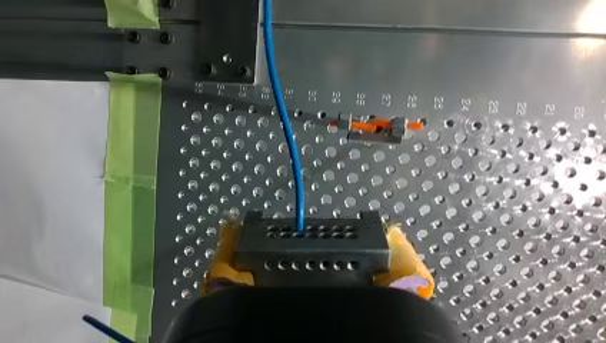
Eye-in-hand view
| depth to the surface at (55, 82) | 40 cm. |
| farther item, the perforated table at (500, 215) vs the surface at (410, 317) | The perforated table at (500, 215). |
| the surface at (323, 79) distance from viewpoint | 35 cm. |
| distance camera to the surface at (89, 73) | 39 cm. |
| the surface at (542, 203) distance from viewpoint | 33 cm. |
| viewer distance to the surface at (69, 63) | 40 cm. |
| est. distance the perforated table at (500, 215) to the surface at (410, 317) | 29 cm. |
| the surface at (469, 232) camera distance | 34 cm. |
